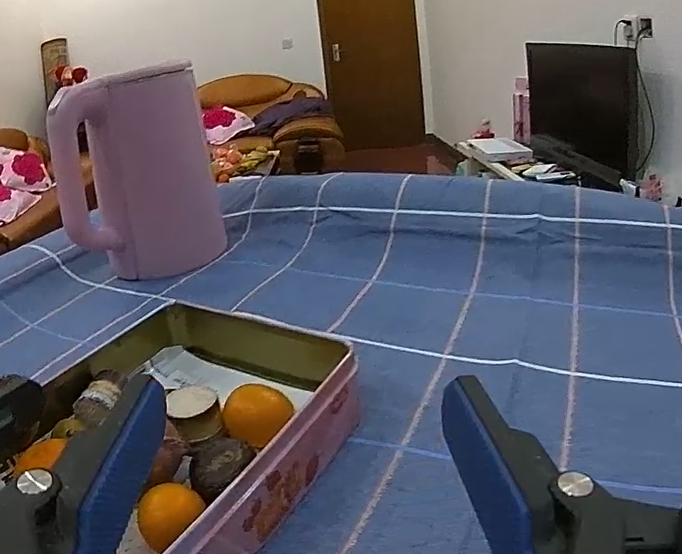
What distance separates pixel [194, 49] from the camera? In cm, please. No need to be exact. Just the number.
393

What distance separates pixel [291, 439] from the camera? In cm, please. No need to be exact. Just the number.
22

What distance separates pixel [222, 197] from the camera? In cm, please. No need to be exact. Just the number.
60

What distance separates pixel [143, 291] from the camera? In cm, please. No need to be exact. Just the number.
46

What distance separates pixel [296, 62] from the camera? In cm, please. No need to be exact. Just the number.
410

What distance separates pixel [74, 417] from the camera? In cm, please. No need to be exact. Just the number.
26

